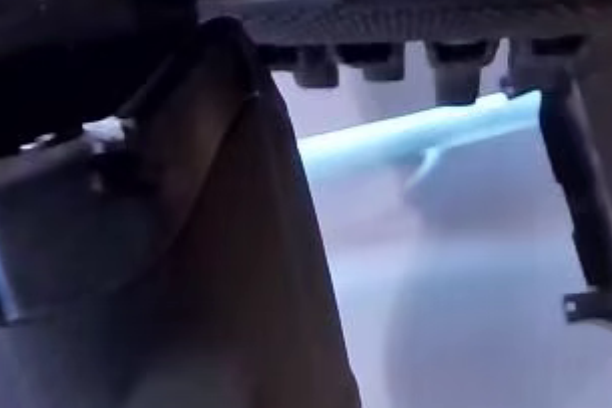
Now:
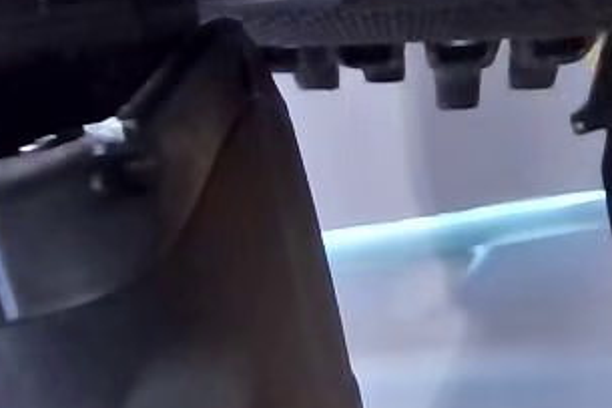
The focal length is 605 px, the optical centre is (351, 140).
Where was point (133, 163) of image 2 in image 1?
on the gripper
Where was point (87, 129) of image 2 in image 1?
on the gripper
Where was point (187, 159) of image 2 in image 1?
on the gripper
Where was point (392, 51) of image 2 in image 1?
on the gripper
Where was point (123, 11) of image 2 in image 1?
on the gripper
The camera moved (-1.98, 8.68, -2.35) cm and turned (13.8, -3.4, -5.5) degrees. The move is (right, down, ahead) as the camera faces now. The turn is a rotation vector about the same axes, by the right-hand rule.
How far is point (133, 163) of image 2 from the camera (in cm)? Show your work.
In image 1: it moves with the camera, so can't triangulate
Depth by eye ≈ 5.8 cm
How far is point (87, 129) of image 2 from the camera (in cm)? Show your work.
In image 1: it moves with the camera, so can't triangulate
Depth by eye ≈ 5.8 cm
